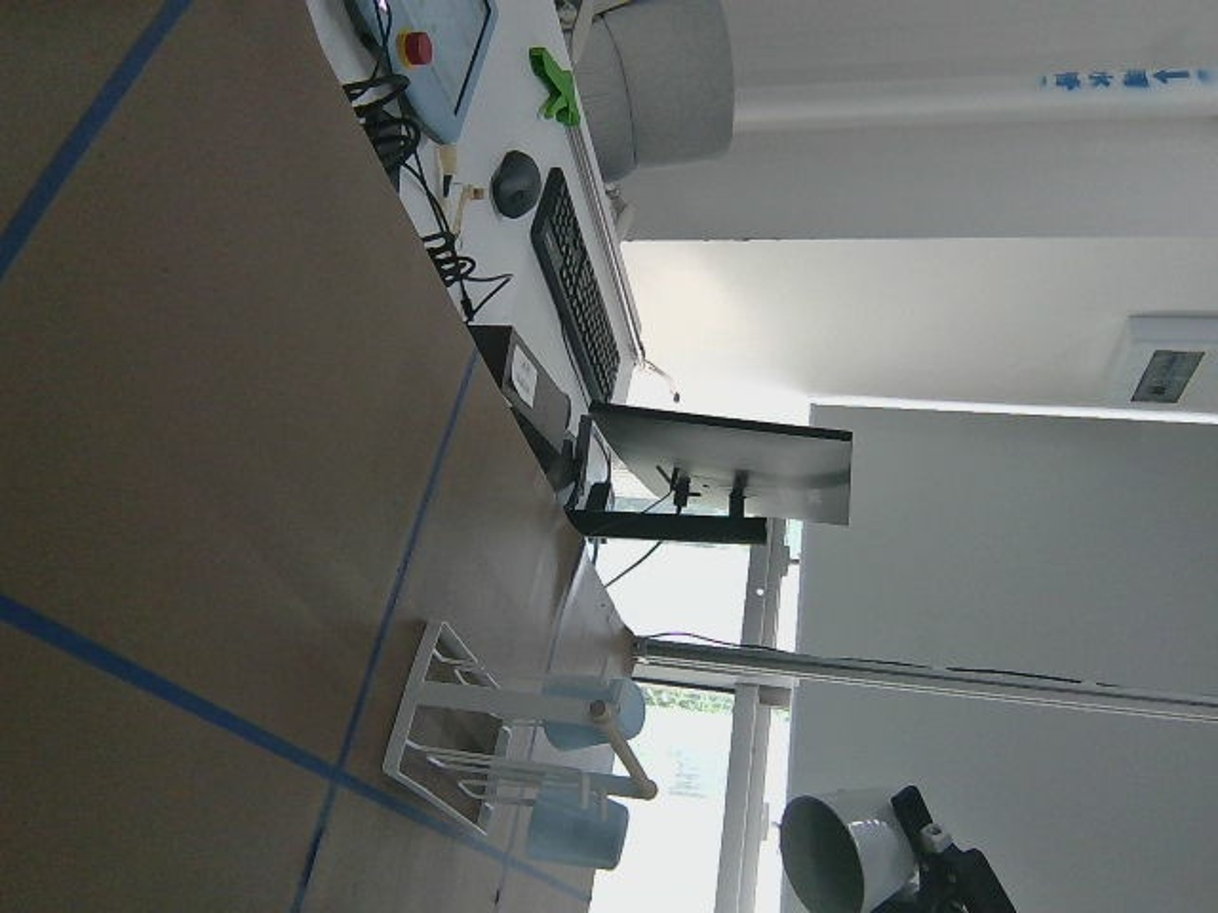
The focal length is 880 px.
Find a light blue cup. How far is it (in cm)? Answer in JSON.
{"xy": [568, 835], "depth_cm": 78.3}
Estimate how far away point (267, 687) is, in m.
0.565
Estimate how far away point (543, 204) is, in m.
1.258
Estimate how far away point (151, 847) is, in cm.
47.4
